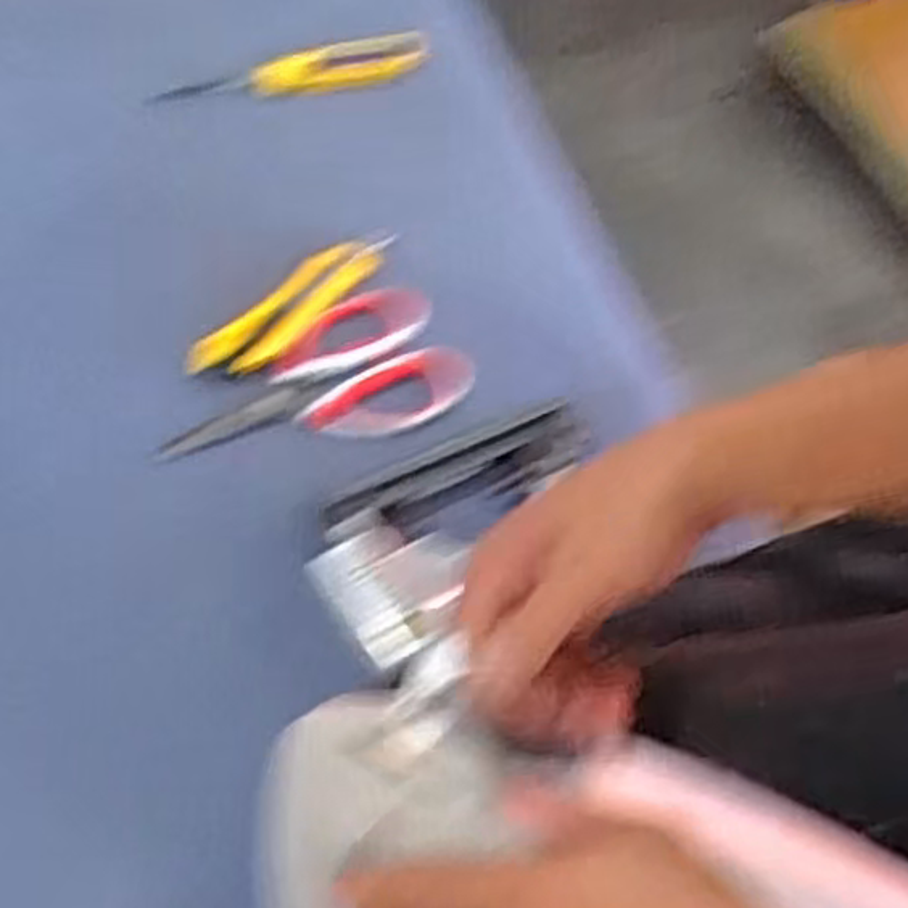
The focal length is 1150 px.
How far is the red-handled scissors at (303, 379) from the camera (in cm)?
73.9
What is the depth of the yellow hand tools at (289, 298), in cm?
76.4
